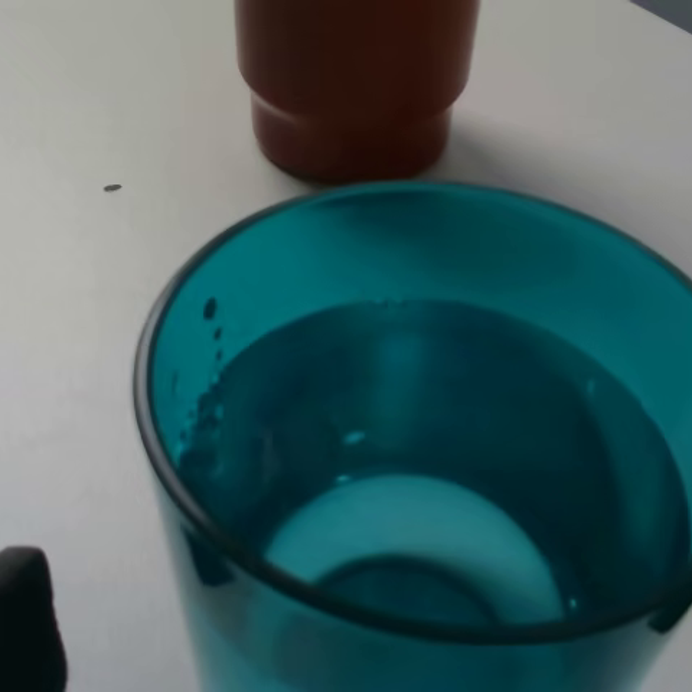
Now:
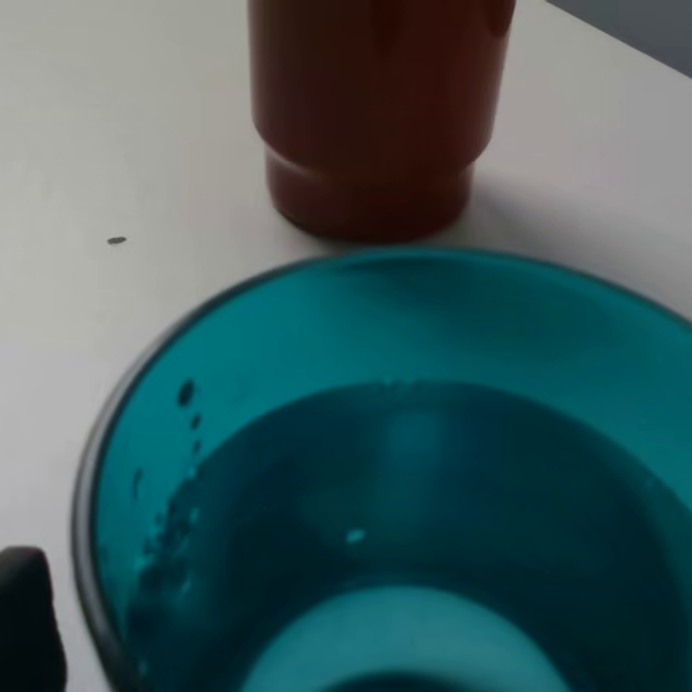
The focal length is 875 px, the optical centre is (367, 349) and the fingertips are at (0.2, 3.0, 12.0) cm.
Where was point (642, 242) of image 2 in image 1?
[612, 177]
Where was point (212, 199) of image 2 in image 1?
[202, 147]
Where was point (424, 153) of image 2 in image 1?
[405, 96]
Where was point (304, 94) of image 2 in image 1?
[289, 43]
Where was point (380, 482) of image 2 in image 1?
[375, 390]
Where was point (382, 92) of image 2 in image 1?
[364, 40]
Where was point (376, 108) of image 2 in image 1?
[359, 55]
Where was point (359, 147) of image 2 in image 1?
[343, 93]
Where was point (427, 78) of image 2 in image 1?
[406, 25]
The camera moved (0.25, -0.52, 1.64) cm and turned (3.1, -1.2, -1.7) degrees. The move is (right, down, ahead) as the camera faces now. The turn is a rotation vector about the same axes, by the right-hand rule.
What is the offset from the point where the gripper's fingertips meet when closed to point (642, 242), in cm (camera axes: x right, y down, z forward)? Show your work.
Match in image 1: (612, 177)
Lens distortion: small, but there's too little parallax to triangulate reliably
Depth by eye ≈ 29.1 cm
Right of the camera ≈ 9.0 cm
Down from the camera ≈ -3.5 cm
Offset = (right, down, depth) − fingertips = (9.0, -3.5, 29.1) − (0.2, 3.0, 12.0) = (8.8, -6.5, 17.1) cm
Between the fingers? no
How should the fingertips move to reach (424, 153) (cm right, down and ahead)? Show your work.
Match in image 1: (405, 96)
Lens distortion: small
With the camera's turn undone = (405, 96) rotated by (-3.1, 1.2, 1.7) degrees = (429, 148)
Disparity in x = 429 − 424 = 5 px, too small to triangulate
Depth by eye ≈ 25.8 cm
Right of the camera = (x − centre x) × depth ÷ focal length = (424 − 367) × 25.8 ÷ 875 = 1.7 cm
Down from the camera = (y − centre y) × depth ÷ focal length = (153 − 349) × 25.8 ÷ 875 = -5.8 cm
Offset = (right, down, depth) − fingertips = (1.7, -5.8, 25.8) − (0.2, 3.0, 12.0) = (1.5, -8.8, 13.8) cm
Between the fingers? no
